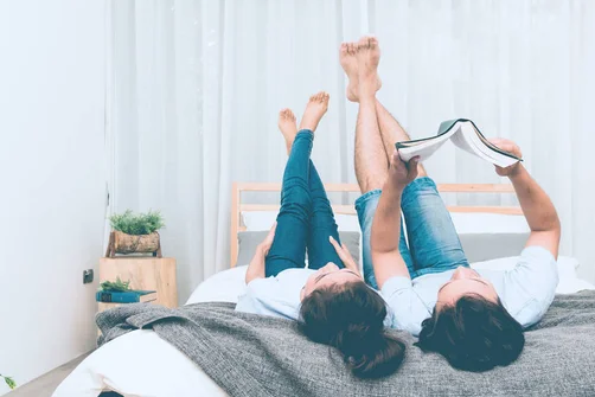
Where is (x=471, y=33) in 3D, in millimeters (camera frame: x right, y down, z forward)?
(942, -894, 3377)

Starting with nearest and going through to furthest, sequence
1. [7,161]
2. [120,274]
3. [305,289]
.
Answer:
[305,289], [7,161], [120,274]

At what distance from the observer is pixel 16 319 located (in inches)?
102

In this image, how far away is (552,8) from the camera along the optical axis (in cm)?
332

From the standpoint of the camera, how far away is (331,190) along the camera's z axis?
10.9ft

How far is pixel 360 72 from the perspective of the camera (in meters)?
2.33

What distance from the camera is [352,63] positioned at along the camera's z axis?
2.37 meters

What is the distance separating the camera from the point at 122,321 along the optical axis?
134cm

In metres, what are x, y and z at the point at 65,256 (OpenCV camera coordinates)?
(-1.12, 0.28, 3.05)

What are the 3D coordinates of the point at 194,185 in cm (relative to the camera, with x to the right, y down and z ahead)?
(-57, -7, 348)

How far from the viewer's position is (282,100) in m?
3.43

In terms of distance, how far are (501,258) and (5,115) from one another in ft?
6.83

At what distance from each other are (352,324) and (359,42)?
1.39 m

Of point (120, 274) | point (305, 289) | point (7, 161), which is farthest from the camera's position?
point (120, 274)

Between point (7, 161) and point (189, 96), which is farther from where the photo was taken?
point (189, 96)

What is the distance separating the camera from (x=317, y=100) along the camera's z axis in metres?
2.48

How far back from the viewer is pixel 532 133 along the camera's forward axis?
334 centimetres

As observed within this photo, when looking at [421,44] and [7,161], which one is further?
[421,44]

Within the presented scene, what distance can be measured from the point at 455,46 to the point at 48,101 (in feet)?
6.88

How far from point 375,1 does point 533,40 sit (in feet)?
2.89

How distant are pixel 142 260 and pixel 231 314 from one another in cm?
180

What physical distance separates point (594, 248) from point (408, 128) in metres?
1.17

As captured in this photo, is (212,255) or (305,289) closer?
(305,289)
